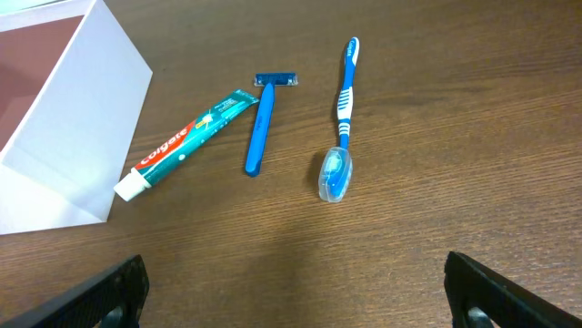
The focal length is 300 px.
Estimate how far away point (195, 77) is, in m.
0.328
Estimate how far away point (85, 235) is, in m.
0.239
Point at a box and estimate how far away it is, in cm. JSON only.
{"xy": [75, 72], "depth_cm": 23.0}
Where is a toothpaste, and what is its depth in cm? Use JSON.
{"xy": [162, 160], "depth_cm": 24.5}
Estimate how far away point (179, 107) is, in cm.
30.6
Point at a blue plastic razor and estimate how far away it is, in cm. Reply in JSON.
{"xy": [267, 80], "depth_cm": 29.5}
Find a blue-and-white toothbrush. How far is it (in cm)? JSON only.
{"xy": [334, 174], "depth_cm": 20.7}
